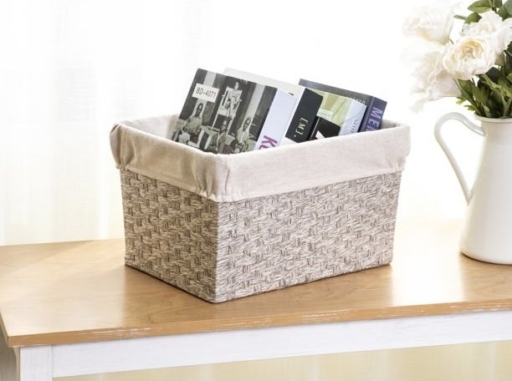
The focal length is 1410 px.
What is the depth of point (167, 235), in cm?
189.7
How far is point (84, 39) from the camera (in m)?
2.176
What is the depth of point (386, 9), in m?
2.362
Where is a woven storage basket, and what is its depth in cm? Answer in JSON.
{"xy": [256, 232], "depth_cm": 185.2}
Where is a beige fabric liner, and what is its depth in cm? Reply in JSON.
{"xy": [256, 165], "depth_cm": 182.5}
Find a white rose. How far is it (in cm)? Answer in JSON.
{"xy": [432, 79], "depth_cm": 197.9}
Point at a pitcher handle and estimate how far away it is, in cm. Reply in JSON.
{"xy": [449, 152], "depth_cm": 204.1}
